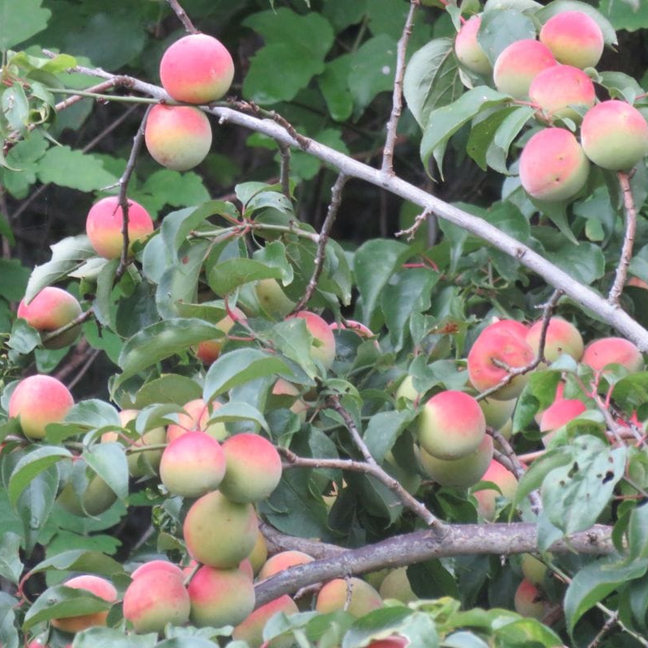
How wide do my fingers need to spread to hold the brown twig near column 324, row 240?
0.4 cm

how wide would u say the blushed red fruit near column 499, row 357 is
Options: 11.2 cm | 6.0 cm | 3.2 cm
3.2 cm

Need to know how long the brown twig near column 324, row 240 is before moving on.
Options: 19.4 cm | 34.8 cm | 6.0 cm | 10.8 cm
6.0 cm

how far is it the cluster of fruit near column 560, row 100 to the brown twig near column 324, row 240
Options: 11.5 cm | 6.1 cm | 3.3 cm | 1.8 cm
11.5 cm

